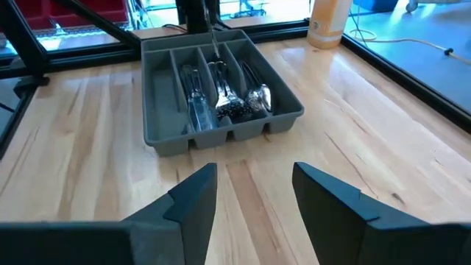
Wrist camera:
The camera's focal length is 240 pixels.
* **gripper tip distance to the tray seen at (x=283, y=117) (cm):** 25.9
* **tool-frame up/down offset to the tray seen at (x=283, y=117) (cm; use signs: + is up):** -4.6
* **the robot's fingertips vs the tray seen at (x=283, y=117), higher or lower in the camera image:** lower
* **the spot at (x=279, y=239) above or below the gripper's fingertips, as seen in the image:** below
